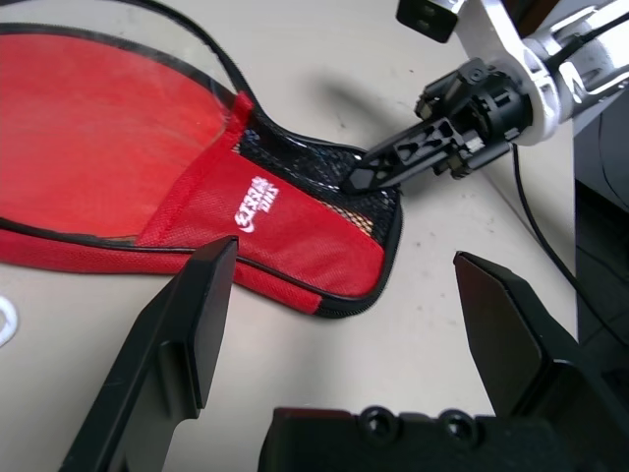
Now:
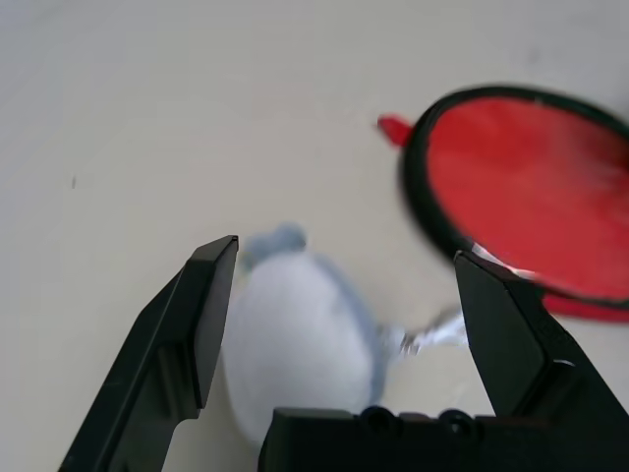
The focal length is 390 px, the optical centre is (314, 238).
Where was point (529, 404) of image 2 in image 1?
on the gripper
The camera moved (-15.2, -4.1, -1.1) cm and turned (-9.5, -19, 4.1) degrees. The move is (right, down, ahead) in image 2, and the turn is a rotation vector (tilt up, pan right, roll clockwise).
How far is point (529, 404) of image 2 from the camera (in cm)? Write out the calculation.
Match in image 1: it moves with the camera, so can't triangulate
Estimated depth: about 8.3 cm
